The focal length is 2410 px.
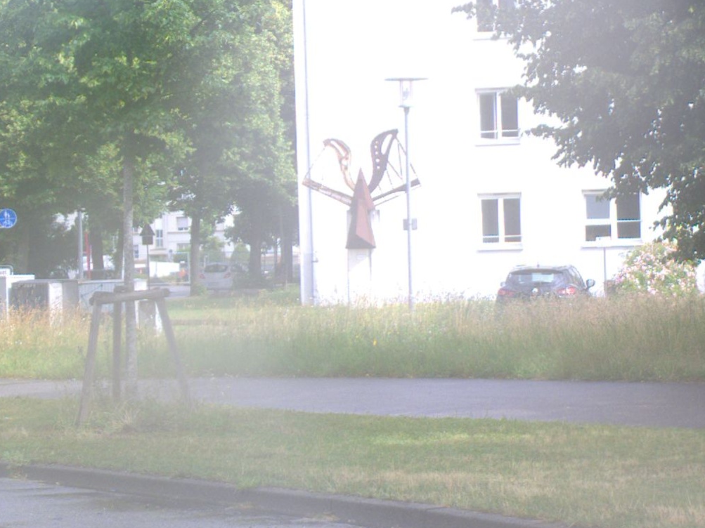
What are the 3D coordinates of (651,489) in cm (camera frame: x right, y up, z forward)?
(182, -136, 1475)

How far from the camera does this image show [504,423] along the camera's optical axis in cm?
2058

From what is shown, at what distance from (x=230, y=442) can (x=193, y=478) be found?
3106mm

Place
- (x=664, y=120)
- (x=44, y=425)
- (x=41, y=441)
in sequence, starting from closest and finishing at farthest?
1. (x=41, y=441)
2. (x=44, y=425)
3. (x=664, y=120)

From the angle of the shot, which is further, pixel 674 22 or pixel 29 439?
pixel 674 22

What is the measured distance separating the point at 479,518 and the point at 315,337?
52.0 feet

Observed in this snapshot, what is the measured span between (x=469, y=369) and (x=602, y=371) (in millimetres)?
1920

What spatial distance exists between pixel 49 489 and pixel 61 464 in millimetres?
446

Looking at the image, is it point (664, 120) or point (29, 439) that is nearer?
point (29, 439)

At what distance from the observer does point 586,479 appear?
15.6 metres

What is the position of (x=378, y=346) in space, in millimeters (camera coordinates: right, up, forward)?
(314, -980, 28887)

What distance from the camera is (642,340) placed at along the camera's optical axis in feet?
91.5

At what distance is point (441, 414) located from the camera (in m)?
21.4

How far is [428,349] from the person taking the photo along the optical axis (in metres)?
27.9

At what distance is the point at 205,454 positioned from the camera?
1838 centimetres

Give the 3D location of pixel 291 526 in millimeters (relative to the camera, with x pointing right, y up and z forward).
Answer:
(-379, -1624, 15002)

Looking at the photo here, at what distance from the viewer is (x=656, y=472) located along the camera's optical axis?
15914 millimetres

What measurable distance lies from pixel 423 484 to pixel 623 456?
96.1 inches

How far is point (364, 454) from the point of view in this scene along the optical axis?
721 inches

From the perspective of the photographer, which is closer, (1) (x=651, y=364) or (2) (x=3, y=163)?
(1) (x=651, y=364)

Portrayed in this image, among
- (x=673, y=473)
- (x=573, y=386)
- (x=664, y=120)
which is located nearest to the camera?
(x=673, y=473)

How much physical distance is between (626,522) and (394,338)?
17.4 m

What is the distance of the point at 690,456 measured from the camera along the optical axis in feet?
55.3
